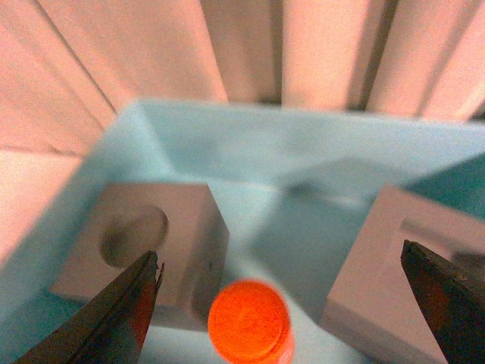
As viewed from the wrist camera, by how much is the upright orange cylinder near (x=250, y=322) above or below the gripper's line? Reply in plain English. Move 7.2 centimetres down.
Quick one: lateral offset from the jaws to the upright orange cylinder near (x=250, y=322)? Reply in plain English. 0.4 centimetres to the left or so.
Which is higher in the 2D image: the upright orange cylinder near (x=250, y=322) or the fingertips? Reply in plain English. The fingertips are higher in the 2D image.
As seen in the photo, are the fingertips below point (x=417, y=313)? No.
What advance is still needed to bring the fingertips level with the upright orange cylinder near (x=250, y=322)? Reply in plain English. Roughly 2.6 centimetres ahead of the tips.
